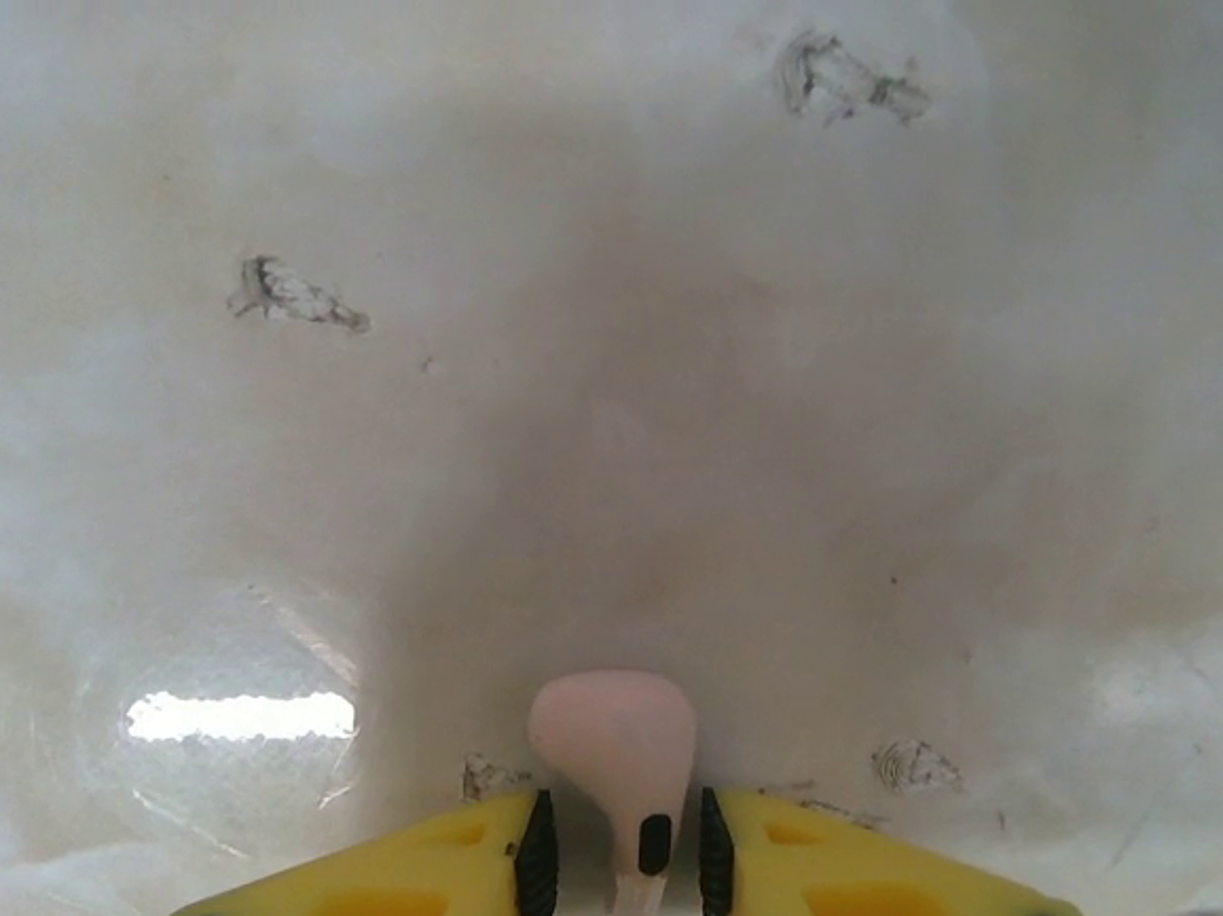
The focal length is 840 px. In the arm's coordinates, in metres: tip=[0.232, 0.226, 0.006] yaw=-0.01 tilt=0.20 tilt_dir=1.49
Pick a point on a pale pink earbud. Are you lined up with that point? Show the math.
Pale pink earbud: at (612, 730)
Going straight down, the gripper lands at: (628, 831)
Offset right in the picture ≈ -0.001 m
Offset up in the picture ≈ 0.015 m
Picture right, in the arm's axes = (cos(yaw), sin(yaw)) = (cos(-0.01), sin(-0.01)) = (1.000, -0.010)
Picture up, in the arm's axes = (-sin(yaw), cos(yaw)) = (0.010, 1.000)
Move = offset right × picture right + offset up × picture up = -0.001 × (1.000, -0.010) + 0.015 × (0.010, 1.000) = (-0.001, 0.015) m
New position = tip + move = (0.232, 0.226) + (-0.001, 0.015) = (0.231, 0.241) m
Length of the move = √((-0.001)² + 0.015²) = 0.015 m
Lined up (within 0.02 m)? 0.015 < 0.02, so yes
